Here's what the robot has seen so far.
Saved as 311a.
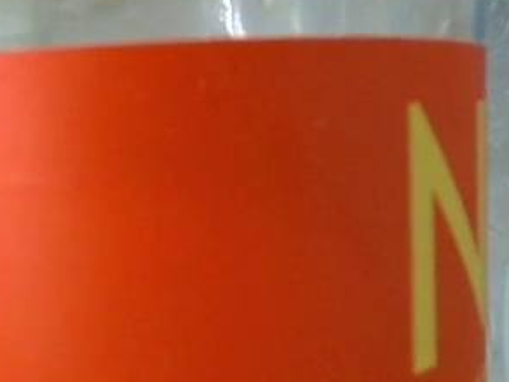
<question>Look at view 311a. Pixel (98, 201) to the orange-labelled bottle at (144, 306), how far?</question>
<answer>roughly 0.3 inches</answer>
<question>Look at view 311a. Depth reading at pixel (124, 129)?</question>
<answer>roughly 1.6 inches</answer>
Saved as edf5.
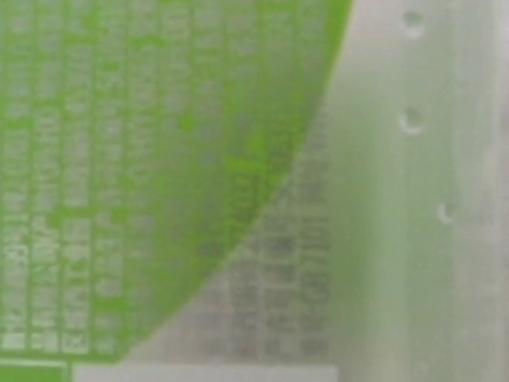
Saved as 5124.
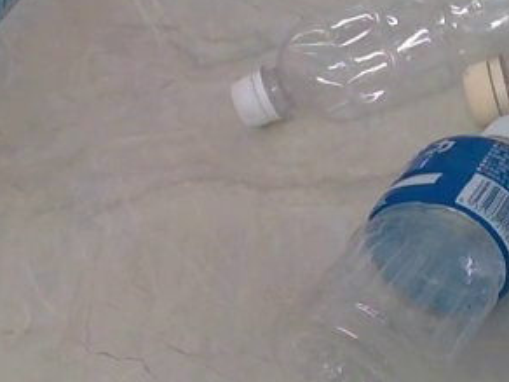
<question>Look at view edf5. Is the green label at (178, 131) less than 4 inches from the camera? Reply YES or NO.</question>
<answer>YES</answer>
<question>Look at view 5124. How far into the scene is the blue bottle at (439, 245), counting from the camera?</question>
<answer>roughly 10.2 inches</answer>
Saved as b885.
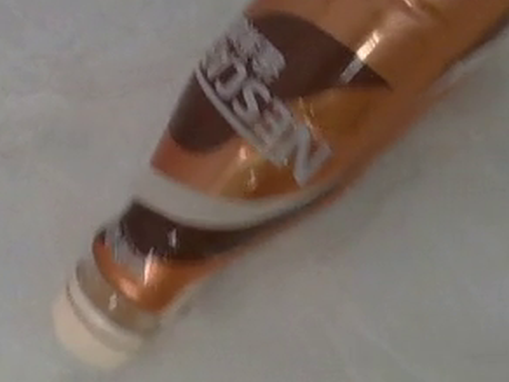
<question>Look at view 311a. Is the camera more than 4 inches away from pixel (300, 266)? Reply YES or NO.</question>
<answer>NO</answer>
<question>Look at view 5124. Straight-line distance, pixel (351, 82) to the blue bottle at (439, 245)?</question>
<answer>roughly 5.6 inches</answer>
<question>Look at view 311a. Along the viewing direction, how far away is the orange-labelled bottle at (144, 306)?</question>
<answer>roughly 1.7 inches</answer>
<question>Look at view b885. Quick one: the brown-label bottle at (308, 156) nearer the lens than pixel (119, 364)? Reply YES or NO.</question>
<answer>YES</answer>
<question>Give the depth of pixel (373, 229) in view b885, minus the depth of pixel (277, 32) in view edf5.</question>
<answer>6.6 inches</answer>
